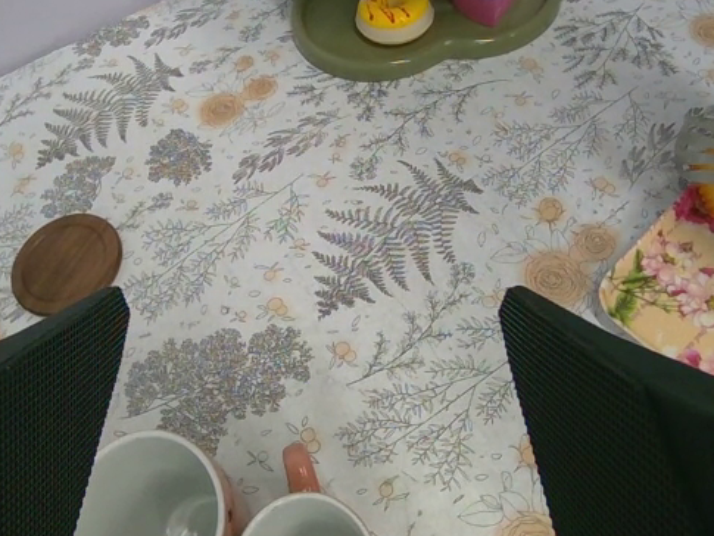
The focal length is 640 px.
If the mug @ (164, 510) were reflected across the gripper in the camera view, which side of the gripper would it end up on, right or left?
right
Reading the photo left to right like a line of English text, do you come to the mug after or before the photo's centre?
before
